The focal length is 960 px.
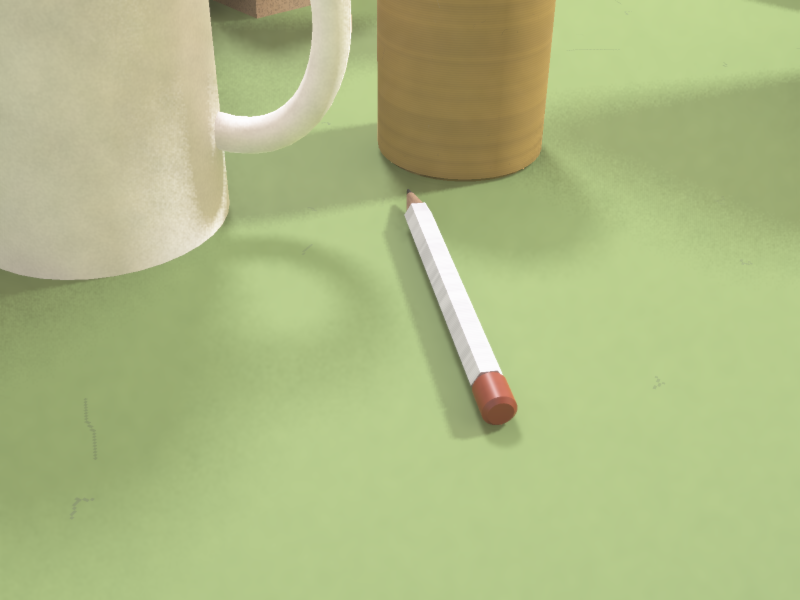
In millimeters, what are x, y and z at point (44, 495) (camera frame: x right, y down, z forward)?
(-68, 37, 184)

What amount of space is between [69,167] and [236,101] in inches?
4.88

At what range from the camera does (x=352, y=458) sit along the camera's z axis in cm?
19.3

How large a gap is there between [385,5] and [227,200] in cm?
7.2

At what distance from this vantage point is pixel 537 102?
0.952 feet

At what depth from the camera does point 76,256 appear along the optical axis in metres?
0.24

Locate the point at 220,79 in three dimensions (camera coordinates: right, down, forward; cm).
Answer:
(-6.8, -8.3, 36.2)

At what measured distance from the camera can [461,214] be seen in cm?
27.6

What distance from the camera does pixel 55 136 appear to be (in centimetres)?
22.4

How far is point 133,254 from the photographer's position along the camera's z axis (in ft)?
0.81

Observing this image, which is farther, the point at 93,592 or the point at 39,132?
the point at 39,132

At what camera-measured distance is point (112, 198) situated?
0.24 metres

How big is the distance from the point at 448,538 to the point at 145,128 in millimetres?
124

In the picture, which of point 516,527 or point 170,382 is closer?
point 516,527

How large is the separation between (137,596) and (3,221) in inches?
4.59

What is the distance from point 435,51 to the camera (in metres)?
0.27

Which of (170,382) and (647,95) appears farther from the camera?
(647,95)

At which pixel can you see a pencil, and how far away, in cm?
(460,317), 22.1 cm
